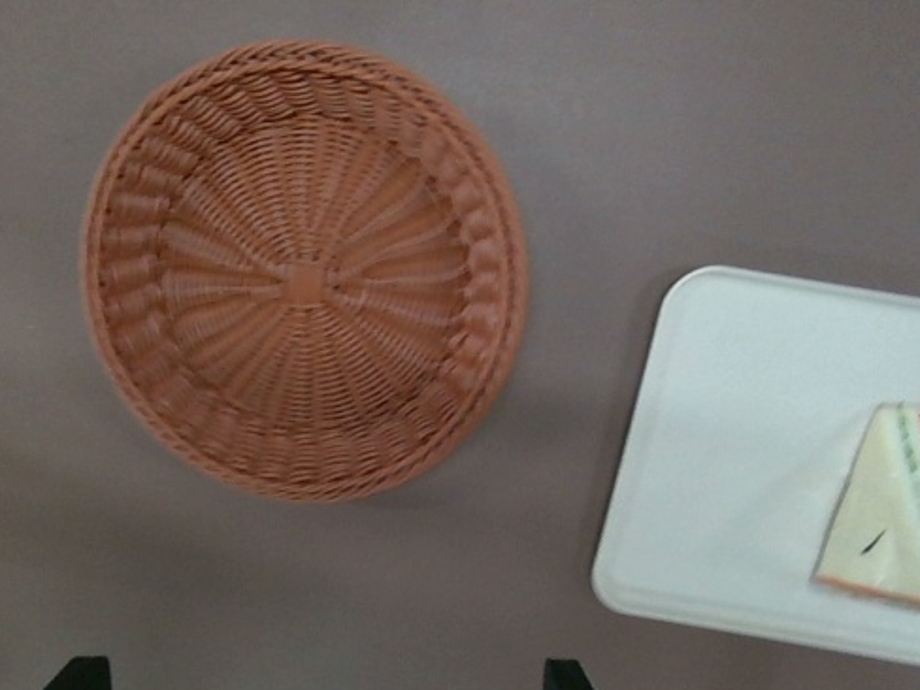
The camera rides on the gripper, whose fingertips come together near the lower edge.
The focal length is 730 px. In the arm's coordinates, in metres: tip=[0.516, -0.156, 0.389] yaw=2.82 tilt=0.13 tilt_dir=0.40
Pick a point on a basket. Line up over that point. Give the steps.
Basket: pixel (302, 268)
Where the gripper would land: (418, 376)
Error right in the image: about -0.081 m
Error up in the image: about 0.076 m
Image right, in the arm's axes = (cos(yaw), sin(yaw)) = (cos(2.82), sin(2.82)) = (-0.949, 0.316)
Image up, in the arm's axes = (-sin(yaw), cos(yaw)) = (-0.316, -0.949)
Move = error right * image right + error up * image up = -0.081 * (-0.949, 0.316) + 0.076 * (-0.316, -0.949) = (0.053, -0.098) m
New position = tip + move = (0.516, -0.156) + (0.053, -0.098) = (0.569, -0.254) m
Length of the move = sqrt(0.053^2 + (-0.098)^2) = 0.111 m
Lined up to begin with (within 0.02 m)? 0.111 >= 0.02, so no
